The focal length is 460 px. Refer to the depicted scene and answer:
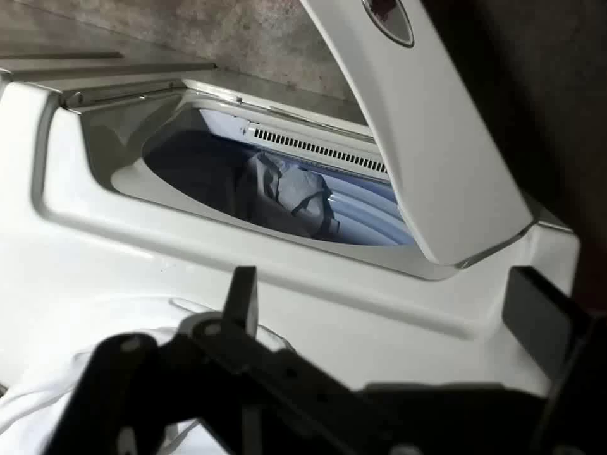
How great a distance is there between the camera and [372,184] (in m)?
1.047

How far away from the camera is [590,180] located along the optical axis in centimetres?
134.4

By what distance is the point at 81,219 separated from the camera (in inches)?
20.34

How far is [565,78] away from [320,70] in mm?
657

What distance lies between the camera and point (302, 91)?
125.1 cm

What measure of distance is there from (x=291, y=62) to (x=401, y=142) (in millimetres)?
925

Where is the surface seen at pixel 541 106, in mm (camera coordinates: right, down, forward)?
(654, -333, 1291)

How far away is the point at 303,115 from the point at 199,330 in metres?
0.843

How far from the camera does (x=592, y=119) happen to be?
1287mm

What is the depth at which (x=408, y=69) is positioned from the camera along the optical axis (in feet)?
1.469

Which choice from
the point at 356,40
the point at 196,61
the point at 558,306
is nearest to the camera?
the point at 558,306

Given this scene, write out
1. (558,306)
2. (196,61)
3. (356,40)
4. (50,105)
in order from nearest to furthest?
1. (558,306)
2. (356,40)
3. (50,105)
4. (196,61)

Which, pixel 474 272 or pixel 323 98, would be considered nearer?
pixel 474 272

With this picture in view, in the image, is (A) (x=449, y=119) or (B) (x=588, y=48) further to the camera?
(B) (x=588, y=48)

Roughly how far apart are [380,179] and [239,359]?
83.2cm

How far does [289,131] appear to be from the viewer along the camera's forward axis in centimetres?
90.1

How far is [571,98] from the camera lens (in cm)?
127.5

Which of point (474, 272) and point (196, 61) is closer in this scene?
point (474, 272)

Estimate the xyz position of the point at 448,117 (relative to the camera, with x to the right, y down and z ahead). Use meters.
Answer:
(0.145, -0.110, 0.466)

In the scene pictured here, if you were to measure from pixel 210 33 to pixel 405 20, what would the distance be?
0.979 m

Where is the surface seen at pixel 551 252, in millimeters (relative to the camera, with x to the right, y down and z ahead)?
(268, 27, 506)

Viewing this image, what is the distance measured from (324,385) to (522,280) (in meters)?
0.089

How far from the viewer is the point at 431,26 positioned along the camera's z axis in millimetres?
455
